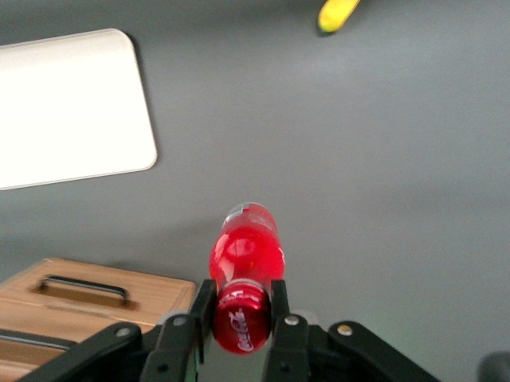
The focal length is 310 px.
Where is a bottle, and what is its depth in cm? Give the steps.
Position in the image: (247, 259)
Opposite edges: (213, 278), (280, 278)
Apparent size = 280 - 213 = 67 px
Real size ~ 3.9 cm
Distance = focal length * real size / apparent size = 310 * 3.9 / 67 = 18.0 cm
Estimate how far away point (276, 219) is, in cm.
65.2
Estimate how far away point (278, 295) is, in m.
0.13
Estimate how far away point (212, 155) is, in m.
0.62
